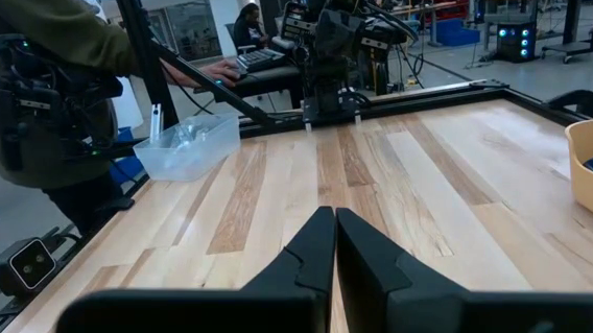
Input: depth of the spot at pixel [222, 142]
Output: Around 669 millimeters.
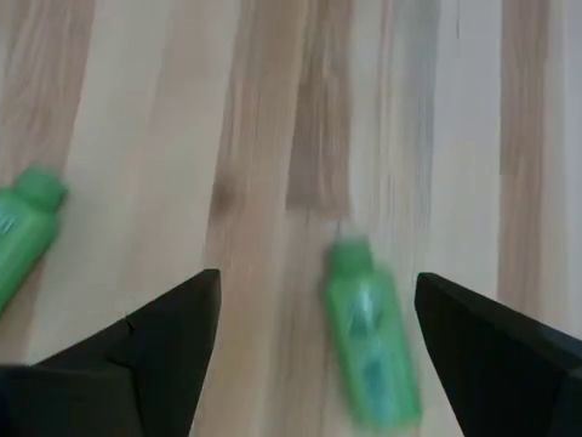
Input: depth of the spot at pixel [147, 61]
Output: Around 241 millimeters.
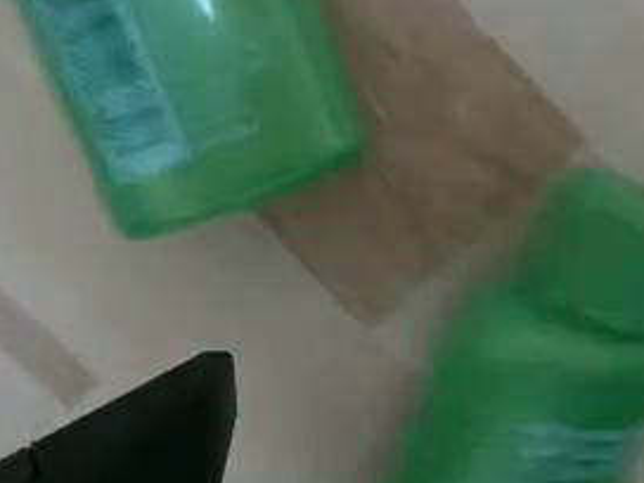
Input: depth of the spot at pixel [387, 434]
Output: Around 132 millimeters.
